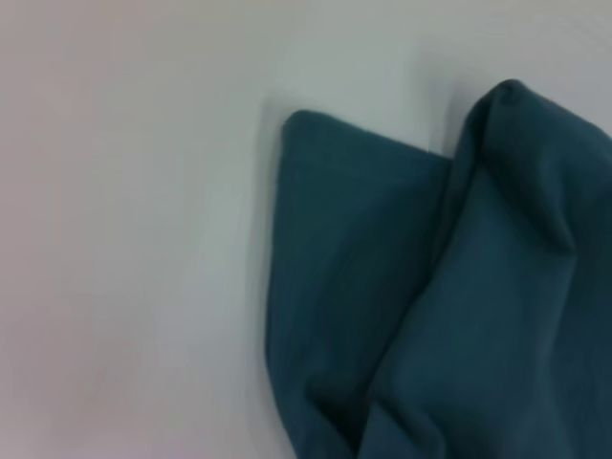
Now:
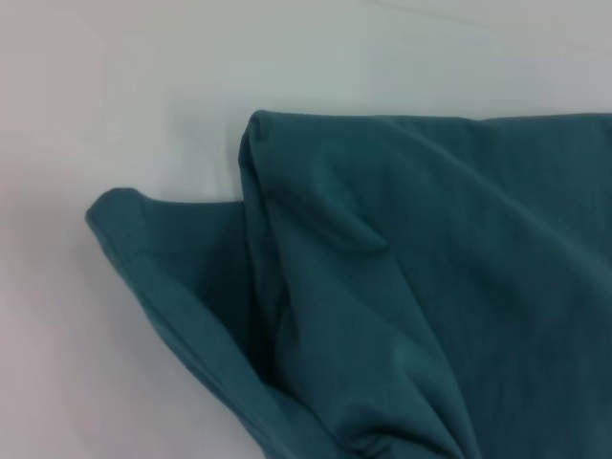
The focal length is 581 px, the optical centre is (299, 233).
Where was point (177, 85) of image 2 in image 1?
[407, 45]
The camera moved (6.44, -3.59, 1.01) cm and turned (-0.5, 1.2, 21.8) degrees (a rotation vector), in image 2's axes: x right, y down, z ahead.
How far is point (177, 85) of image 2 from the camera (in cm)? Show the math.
Match in image 1: (407, 45)
Lens distortion: small
Corrected for the turn = (407, 45) rotated by (0.5, -1.2, -21.8) degrees = (317, 16)
Shift in x = 317 - 177 = 140 px
Pixels from centre = 317 - 299 = 18 px
Depth = (focal length · move right - pixels from centre · move ahead) / shift = (581 · 6.44 - 18 · 1.01) / 140 = (3741.64 - 18.18) / 140 = 3723.46 / 140 = 26.6 cm
